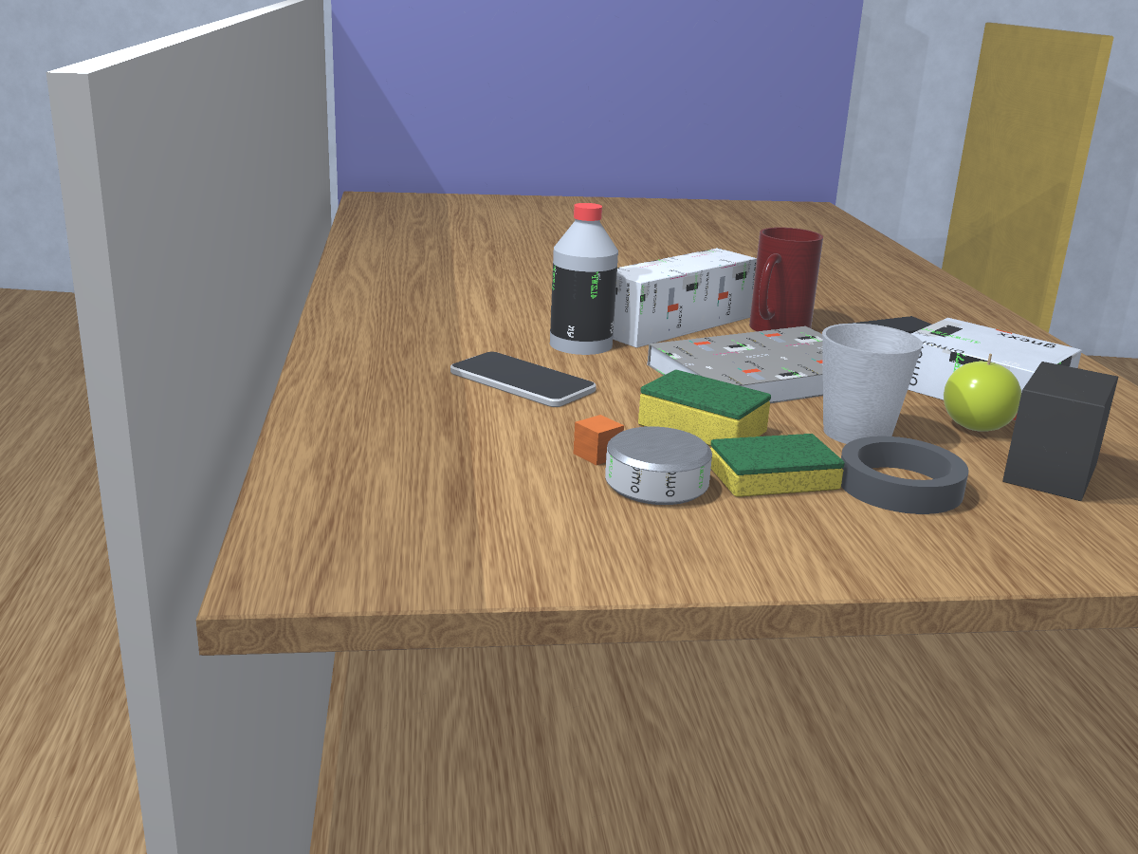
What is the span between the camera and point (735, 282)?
1321mm

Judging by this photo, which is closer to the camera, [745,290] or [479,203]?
[745,290]

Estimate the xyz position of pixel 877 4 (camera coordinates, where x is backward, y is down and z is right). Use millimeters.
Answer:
(-3566, -1359, 993)

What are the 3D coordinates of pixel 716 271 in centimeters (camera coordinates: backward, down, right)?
(-129.0, -18.0, 17.2)

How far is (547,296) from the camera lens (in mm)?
1411

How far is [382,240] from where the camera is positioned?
165.0cm

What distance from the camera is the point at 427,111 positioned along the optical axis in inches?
76.61

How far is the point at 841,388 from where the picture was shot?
0.987m

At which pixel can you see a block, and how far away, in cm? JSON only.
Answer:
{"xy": [595, 437], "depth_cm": 93.2}

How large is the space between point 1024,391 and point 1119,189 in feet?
10.773

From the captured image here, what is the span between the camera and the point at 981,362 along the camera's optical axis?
3.425 feet

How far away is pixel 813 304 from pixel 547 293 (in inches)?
13.30

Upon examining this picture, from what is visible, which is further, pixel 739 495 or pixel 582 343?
pixel 582 343

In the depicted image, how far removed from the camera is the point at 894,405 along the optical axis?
0.989 metres

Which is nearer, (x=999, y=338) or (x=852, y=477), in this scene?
(x=852, y=477)

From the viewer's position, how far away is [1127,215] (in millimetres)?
3771

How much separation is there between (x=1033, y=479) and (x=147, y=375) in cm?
69.9

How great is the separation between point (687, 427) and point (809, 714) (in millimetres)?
1129

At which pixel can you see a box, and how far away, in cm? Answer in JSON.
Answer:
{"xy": [1059, 430], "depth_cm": 90.7}
